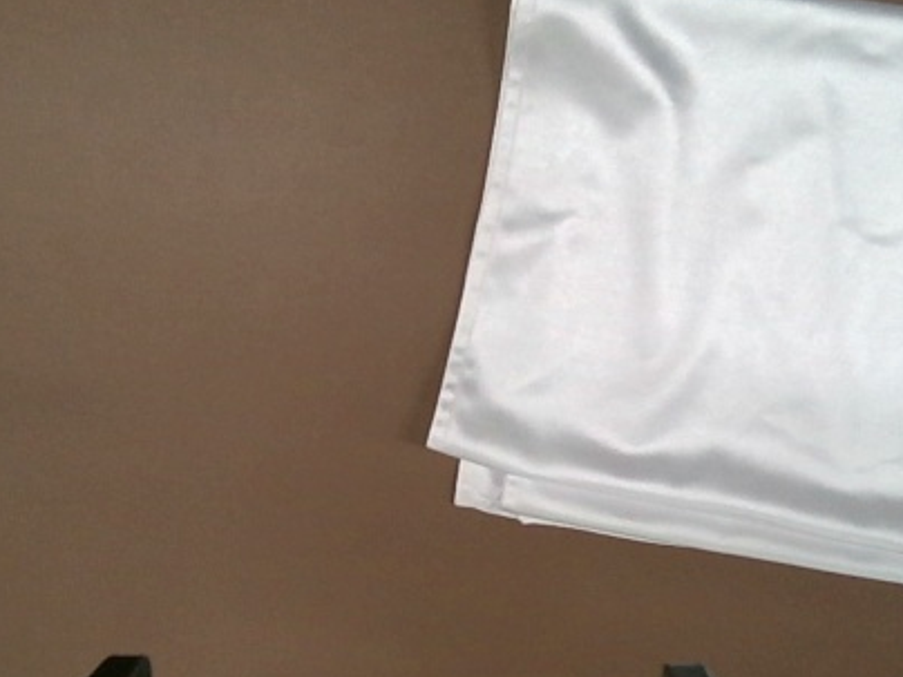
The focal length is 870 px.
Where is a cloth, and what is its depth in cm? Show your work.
Position in the image: (816, 300)
Opposite edges: (795, 561), (885, 5)
Apparent size = √((885 - 795)² + (561 - 5)²) = 563 px
Actual size ≈ 35.4 cm
Depth = focal length · actual size / apparent size = 870 · 35.4 / 563 = 54.7 cm
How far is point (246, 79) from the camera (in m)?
0.55
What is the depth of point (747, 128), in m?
0.54
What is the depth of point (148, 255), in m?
0.57
